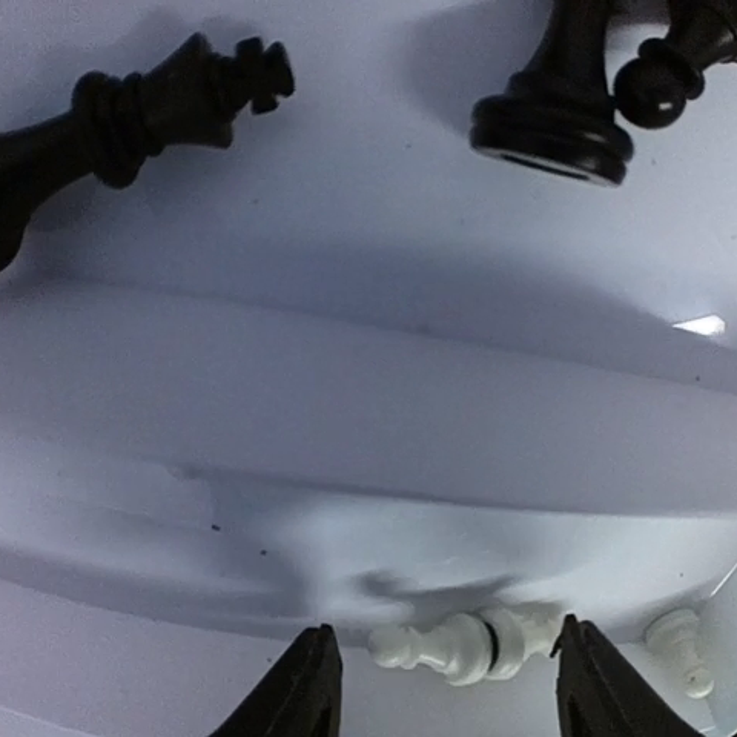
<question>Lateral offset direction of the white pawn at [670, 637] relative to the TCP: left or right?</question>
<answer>Right.</answer>
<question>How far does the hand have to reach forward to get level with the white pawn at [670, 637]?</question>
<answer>~0.7 in.</answer>
